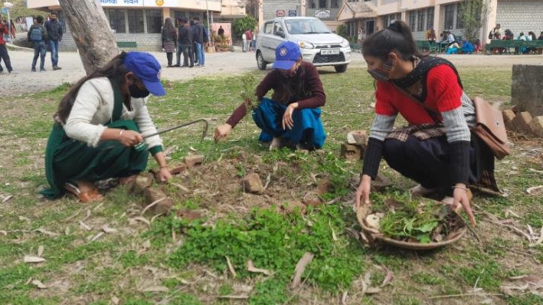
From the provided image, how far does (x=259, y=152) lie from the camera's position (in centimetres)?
463

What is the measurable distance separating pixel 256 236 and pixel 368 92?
269 inches

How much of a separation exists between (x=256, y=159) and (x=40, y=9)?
138 ft

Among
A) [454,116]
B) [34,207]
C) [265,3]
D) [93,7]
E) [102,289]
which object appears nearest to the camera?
[102,289]

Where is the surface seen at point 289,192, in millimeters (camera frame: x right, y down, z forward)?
(136, 310, 3554)

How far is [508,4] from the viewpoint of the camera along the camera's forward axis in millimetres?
27730

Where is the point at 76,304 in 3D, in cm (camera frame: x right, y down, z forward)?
(-96, 75, 228)

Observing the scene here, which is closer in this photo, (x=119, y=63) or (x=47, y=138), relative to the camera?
(x=119, y=63)

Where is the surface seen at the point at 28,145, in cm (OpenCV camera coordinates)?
(-292, -9, 554)

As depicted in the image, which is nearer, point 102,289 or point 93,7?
point 102,289

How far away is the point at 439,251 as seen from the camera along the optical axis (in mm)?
2682

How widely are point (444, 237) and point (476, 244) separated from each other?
0.25 m

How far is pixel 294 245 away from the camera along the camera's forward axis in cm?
267

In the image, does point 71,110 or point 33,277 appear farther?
point 71,110

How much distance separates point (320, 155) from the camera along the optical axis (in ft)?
14.6

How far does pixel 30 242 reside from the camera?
2.93 meters

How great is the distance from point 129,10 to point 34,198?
34823 millimetres

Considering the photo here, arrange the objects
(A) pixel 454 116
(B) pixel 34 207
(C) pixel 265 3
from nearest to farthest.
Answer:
(A) pixel 454 116, (B) pixel 34 207, (C) pixel 265 3

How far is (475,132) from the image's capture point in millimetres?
3105

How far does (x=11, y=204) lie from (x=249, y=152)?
214cm

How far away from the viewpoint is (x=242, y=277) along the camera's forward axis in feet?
8.07

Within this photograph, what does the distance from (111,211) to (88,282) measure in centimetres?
95

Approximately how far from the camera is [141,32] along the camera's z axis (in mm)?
35691
